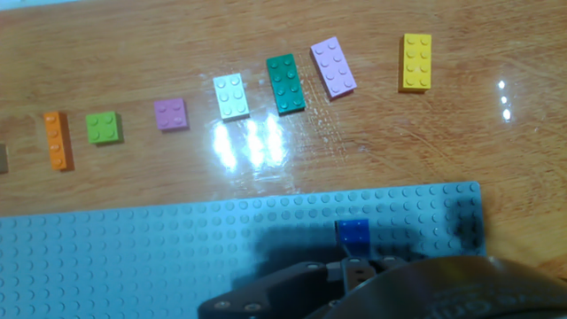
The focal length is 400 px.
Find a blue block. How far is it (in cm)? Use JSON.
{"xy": [352, 232], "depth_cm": 22.1}
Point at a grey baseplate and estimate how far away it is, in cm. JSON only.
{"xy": [177, 248], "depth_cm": 22.6}
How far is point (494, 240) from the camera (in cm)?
23.9
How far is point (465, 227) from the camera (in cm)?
23.6
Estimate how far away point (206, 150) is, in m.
0.233
